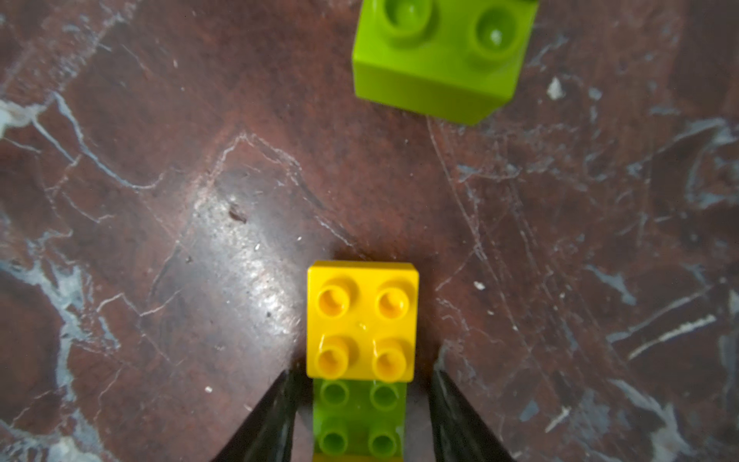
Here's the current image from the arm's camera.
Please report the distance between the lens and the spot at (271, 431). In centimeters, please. ~7.2 centimeters.
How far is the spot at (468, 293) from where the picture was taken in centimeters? ~9.3 centimeters.
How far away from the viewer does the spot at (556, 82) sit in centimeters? ~8.5 centimeters.
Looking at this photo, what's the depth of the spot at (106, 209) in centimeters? ~9.3 centimeters.
